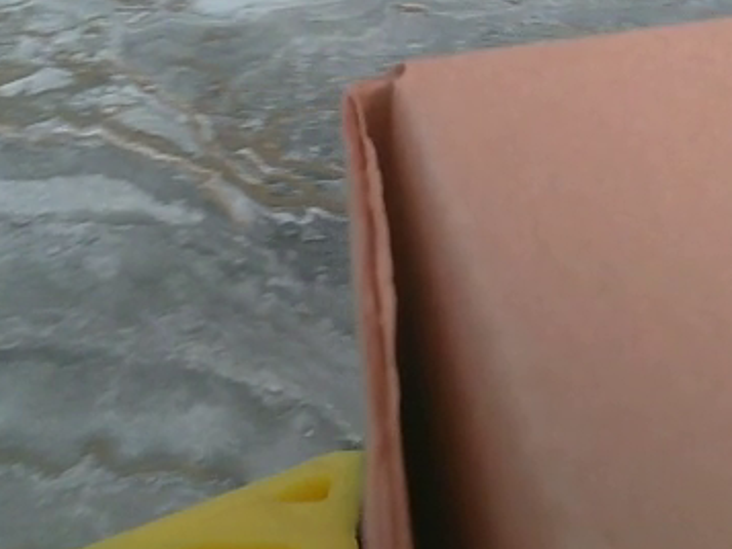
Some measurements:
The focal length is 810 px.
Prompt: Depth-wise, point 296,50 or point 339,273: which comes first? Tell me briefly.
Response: Point 339,273, I think.

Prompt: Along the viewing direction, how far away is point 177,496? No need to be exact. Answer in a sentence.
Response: Its depth is about 14 cm.

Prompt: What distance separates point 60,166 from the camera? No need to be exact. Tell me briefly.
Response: Roughly 18 cm.

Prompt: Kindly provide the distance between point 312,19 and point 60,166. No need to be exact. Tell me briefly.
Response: Close to 8 cm.

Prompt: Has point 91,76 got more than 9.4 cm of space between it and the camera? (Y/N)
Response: Y.

